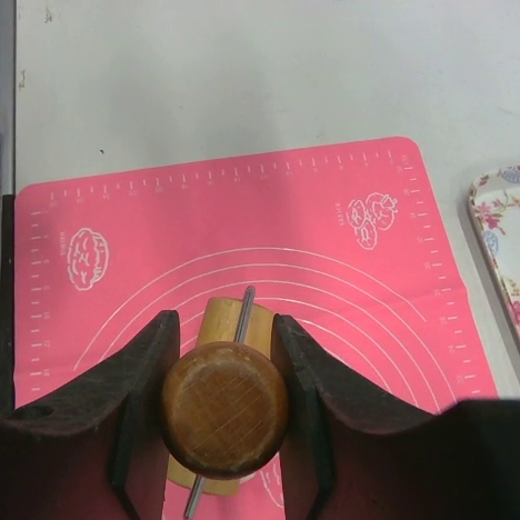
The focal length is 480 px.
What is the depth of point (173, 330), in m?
0.134
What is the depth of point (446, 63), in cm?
39.3
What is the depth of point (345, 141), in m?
0.368
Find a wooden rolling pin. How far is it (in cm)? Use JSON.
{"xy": [222, 388], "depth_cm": 9.5}
